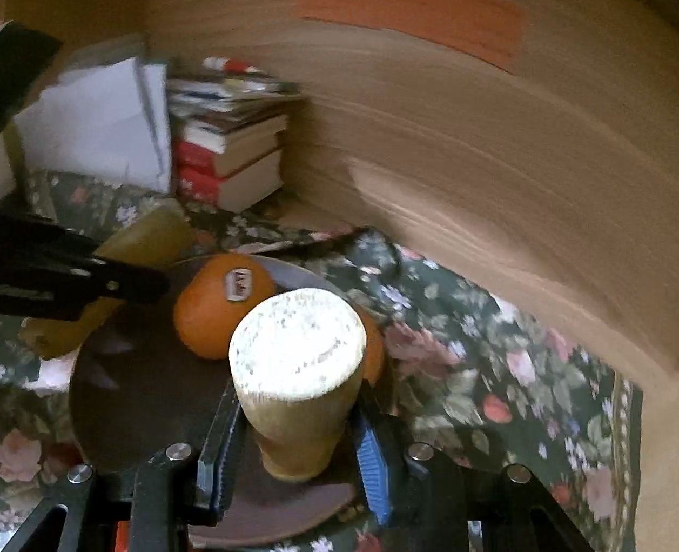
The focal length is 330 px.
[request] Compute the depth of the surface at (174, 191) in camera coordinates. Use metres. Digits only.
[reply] 0.307
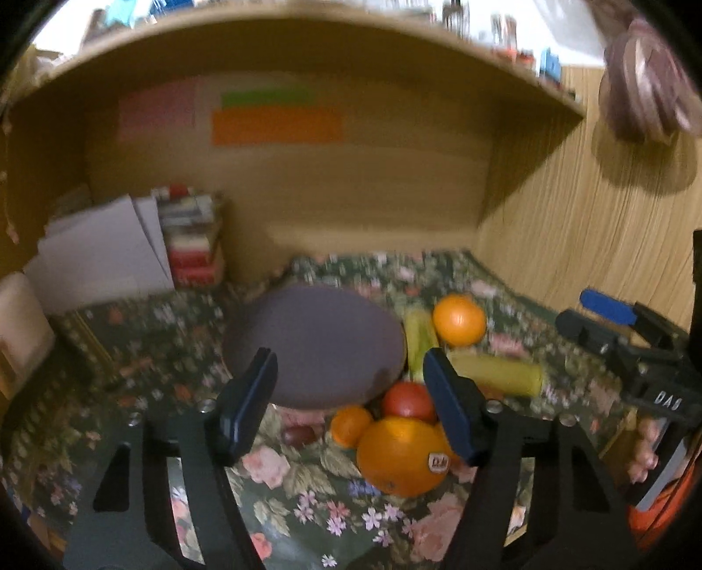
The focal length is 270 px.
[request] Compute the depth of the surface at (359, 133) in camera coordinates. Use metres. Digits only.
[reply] 0.392
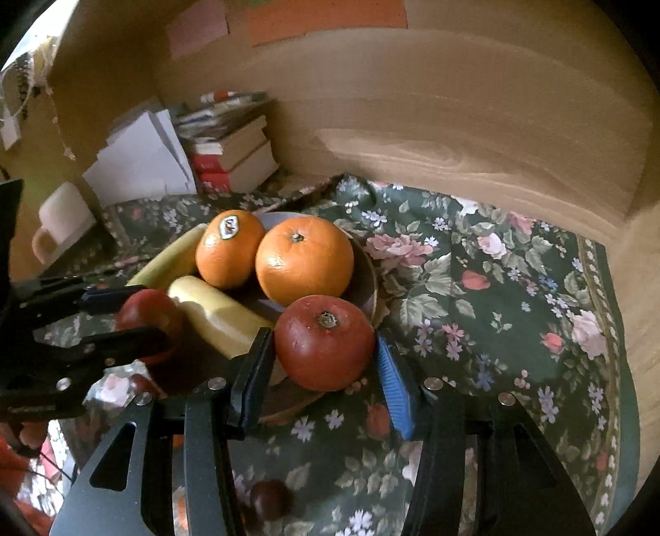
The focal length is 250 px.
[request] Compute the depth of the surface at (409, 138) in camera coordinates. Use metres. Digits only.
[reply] 0.254
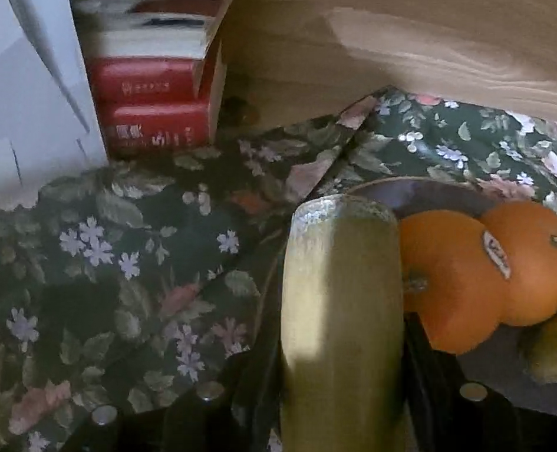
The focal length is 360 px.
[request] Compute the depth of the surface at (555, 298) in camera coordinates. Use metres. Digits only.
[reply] 0.133
